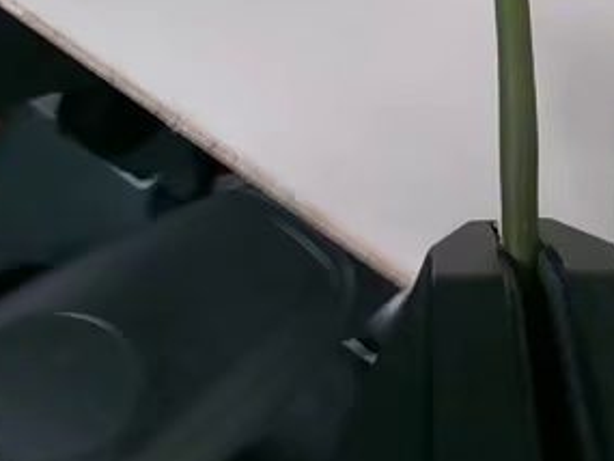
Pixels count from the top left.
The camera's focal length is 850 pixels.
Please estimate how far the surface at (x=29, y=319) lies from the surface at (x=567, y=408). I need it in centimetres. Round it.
~26 cm
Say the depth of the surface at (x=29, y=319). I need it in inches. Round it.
~12 in
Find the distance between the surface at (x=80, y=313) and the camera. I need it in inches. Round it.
~12 in
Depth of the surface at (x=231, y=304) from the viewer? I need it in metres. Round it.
~0.33 m
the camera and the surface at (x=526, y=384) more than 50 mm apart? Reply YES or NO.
YES
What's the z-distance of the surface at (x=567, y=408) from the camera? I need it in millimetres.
~66 mm
